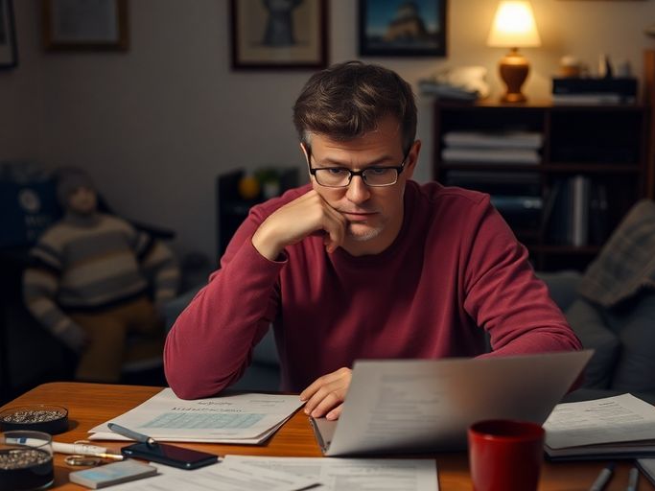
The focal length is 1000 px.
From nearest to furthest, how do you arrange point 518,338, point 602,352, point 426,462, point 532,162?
point 426,462 → point 518,338 → point 602,352 → point 532,162

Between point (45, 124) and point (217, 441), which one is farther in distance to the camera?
point (45, 124)

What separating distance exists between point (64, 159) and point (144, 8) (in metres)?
0.75

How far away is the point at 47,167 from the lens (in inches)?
170

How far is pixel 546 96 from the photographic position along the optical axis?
3.93 meters

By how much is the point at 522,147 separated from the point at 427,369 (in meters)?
2.73

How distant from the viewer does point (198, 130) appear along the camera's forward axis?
4.28 metres

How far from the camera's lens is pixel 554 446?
4.06 feet

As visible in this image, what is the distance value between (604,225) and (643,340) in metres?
1.45

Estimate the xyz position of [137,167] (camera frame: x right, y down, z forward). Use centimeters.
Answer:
(-82, -34, 435)

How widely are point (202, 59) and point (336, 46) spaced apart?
22.6 inches

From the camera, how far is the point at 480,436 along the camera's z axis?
39.8 inches

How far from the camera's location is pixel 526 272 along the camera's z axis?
1.63m

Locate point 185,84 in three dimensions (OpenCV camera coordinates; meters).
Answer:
(-0.60, -0.68, 4.25)

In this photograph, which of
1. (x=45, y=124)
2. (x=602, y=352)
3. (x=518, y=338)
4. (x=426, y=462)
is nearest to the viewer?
(x=426, y=462)

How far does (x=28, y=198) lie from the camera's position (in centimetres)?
377

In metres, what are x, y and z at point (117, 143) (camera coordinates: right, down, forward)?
(-0.91, -0.44, 4.35)

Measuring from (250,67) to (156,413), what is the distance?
289 cm

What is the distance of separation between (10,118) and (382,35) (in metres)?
1.54

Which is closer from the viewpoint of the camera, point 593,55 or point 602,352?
point 602,352

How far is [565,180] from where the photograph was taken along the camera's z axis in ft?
12.3

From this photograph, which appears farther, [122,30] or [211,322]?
[122,30]

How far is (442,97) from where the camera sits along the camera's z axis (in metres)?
3.73
